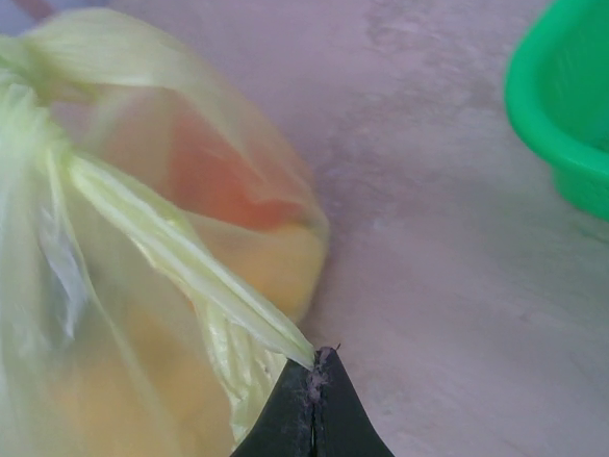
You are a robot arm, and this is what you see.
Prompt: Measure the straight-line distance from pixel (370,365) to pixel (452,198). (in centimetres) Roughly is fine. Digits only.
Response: 13

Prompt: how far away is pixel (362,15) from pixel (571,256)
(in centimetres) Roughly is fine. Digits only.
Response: 31

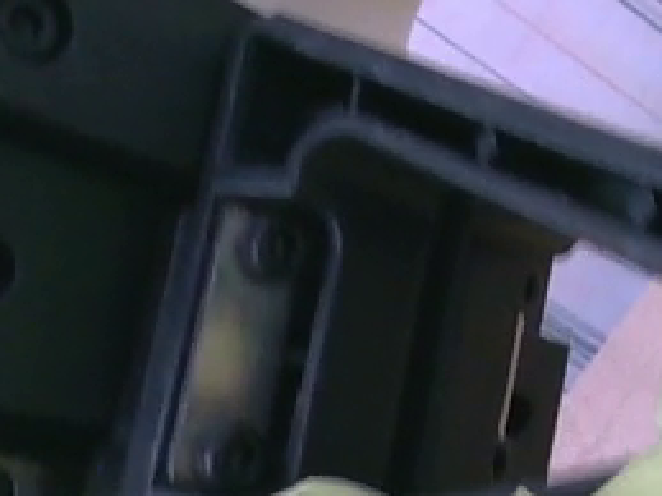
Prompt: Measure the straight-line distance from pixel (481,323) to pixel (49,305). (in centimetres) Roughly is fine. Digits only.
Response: 5

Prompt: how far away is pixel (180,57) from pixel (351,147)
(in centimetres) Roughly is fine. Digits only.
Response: 2

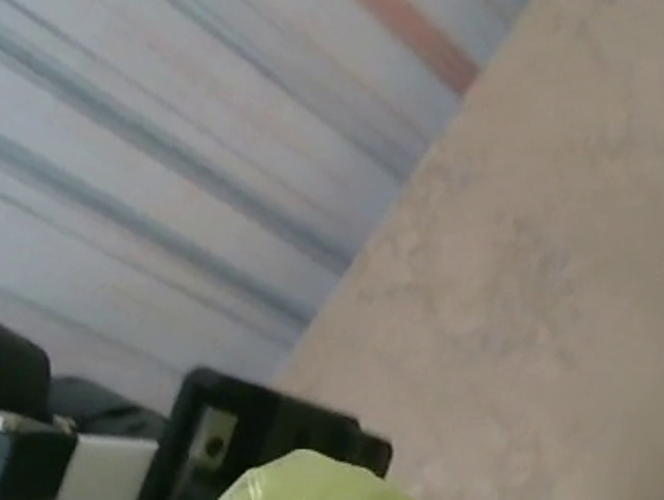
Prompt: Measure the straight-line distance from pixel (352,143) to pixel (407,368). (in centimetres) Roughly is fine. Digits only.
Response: 26

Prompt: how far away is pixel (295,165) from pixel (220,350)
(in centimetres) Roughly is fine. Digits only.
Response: 20

